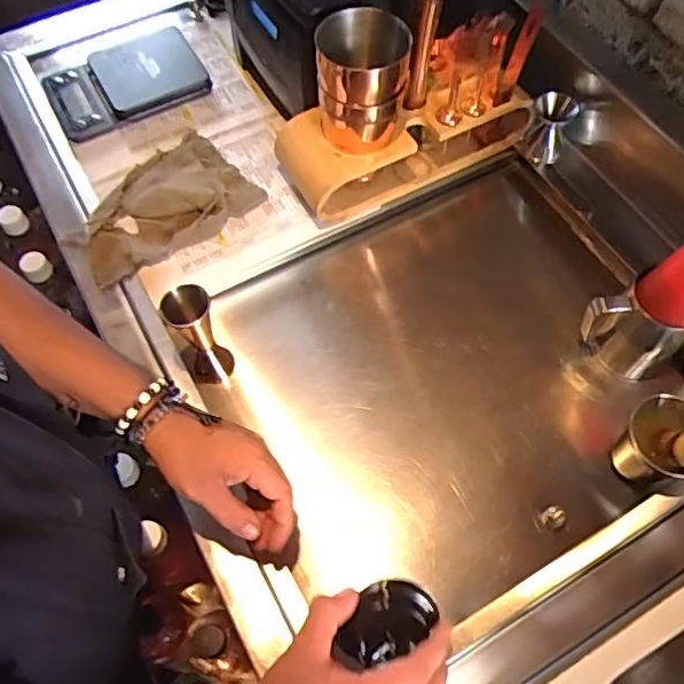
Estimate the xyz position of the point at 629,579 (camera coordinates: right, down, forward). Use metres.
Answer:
(0.252, 0.208, 0.568)

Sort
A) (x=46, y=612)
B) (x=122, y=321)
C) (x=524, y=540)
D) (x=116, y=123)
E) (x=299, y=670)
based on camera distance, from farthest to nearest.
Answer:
(x=116, y=123) > (x=122, y=321) > (x=524, y=540) > (x=299, y=670) > (x=46, y=612)

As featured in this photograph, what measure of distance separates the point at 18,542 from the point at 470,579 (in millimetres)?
395

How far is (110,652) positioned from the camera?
43.7cm

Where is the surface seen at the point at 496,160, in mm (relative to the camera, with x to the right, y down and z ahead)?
(190, -222, 796)

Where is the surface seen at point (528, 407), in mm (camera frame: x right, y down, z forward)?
(188, 66, 651)

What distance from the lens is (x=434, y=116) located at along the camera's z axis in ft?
2.345

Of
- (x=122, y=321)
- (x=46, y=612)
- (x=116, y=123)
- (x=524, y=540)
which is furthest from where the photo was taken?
(x=116, y=123)

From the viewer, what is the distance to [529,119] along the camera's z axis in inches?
30.43

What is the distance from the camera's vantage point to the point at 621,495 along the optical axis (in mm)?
653

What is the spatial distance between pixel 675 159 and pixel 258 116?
0.491m

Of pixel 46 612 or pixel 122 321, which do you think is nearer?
pixel 46 612

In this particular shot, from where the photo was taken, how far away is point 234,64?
859mm

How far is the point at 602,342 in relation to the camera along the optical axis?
676 mm

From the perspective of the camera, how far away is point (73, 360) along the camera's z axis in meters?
0.488

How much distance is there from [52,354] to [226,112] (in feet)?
1.497

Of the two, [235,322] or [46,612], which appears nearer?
[46,612]

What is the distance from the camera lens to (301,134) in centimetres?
71.4

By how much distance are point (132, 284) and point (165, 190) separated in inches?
4.91

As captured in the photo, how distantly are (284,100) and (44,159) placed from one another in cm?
30.4

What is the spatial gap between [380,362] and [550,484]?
0.679ft

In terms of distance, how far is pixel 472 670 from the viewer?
533 mm
